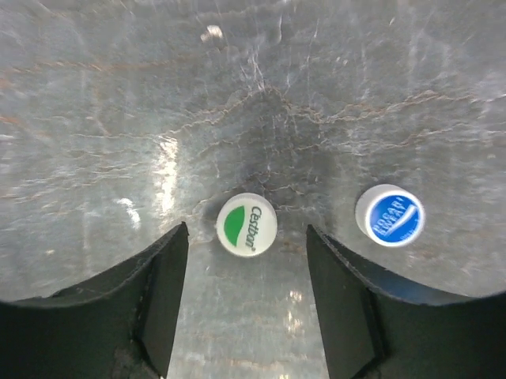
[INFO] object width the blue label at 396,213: 2.3 cm.
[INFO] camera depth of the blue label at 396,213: 15.1 cm.
